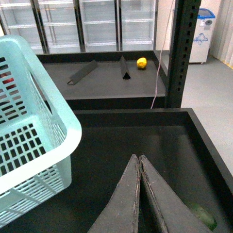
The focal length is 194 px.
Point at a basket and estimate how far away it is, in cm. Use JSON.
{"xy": [25, 122], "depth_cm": 44.8}
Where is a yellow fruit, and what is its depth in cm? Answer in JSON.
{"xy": [141, 62], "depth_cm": 126.7}
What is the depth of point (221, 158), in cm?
56.0
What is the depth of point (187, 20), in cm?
59.7
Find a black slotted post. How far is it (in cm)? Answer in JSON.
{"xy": [180, 53], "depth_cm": 65.7}
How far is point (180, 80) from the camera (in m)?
0.721
